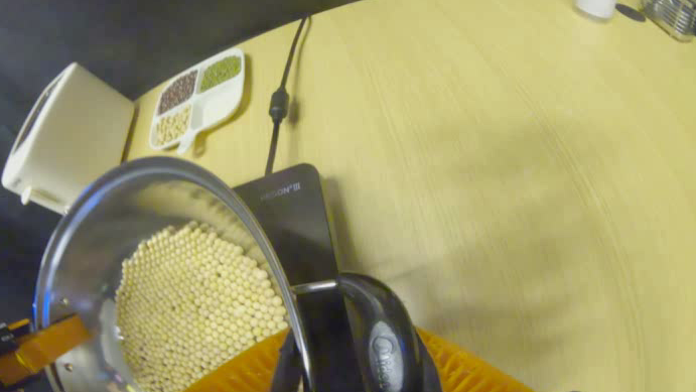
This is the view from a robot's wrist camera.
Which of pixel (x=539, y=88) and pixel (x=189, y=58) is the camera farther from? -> pixel (x=189, y=58)
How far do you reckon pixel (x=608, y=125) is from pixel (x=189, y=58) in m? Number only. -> 0.568
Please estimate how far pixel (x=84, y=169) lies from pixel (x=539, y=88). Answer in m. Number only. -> 0.535
